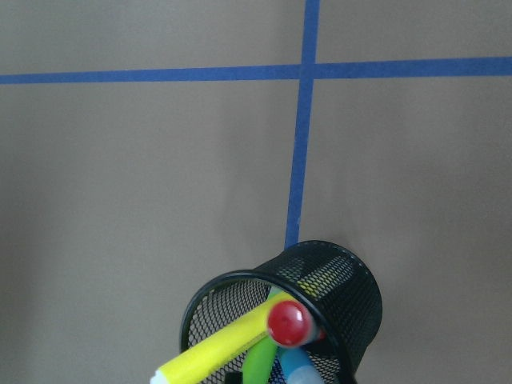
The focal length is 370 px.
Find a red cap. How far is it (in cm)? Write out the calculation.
Location: (289, 322)
Endpoints: (280, 301), (299, 345)
Apparent span = sqrt((299 - 280)**2 + (345 - 301)**2) = 48 px
Real span ~ 2.3 cm
Depth = focal length * real span / apparent span = 370 * 2.3 / 48 = 17.7 cm
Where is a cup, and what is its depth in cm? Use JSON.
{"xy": [351, 281], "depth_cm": 22.0}
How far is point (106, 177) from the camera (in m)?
0.348
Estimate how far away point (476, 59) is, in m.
0.204
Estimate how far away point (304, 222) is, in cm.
25.8
